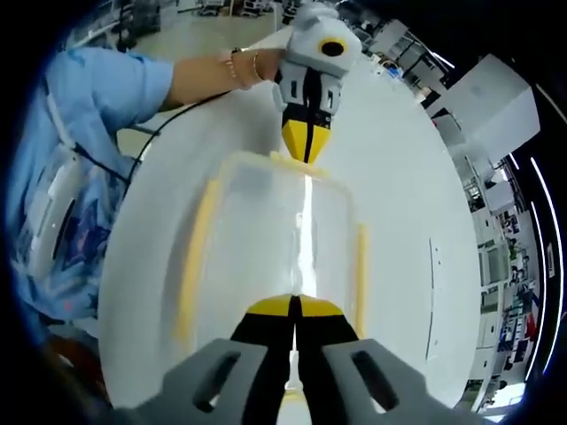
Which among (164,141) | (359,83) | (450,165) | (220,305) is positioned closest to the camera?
(220,305)

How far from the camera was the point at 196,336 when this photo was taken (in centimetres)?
14.3

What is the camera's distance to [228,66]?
0.651ft

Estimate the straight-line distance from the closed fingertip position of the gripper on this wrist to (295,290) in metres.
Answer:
0.082

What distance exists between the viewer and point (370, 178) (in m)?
0.331

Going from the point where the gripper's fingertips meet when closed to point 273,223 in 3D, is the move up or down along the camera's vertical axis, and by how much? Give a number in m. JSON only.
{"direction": "up", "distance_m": 0.045}

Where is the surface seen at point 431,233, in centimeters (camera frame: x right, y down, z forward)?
(34.2, 4.5, 37.0)

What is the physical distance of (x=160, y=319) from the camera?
0.133 m

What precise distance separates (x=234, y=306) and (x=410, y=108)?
116.0 centimetres

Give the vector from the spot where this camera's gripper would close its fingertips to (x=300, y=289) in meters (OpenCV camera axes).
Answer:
(-0.004, 0.032, 0.078)

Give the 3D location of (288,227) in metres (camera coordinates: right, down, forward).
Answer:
(-0.007, 0.015, 0.229)

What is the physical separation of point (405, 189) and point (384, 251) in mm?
190

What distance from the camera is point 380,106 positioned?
0.530 meters

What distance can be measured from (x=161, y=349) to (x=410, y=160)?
0.658 metres

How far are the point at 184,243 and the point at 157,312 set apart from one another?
0.281 ft

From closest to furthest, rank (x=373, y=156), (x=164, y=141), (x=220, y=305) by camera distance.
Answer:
(x=220, y=305), (x=164, y=141), (x=373, y=156)

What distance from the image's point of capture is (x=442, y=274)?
1.117ft

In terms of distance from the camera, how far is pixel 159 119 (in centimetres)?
20.7

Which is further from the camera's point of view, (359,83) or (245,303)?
(359,83)

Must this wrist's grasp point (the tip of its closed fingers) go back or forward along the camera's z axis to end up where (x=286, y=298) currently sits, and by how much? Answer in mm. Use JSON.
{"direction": "back", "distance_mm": 24}

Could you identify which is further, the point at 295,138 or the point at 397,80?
the point at 397,80

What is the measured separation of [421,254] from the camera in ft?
1.061

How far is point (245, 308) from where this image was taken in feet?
0.575

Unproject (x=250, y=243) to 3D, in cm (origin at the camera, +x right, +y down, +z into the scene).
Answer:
(-4.9, 3.1, 20.4)

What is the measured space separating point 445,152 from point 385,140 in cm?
71.7

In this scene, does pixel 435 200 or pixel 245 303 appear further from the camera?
pixel 435 200

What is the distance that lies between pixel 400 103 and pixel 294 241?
941mm
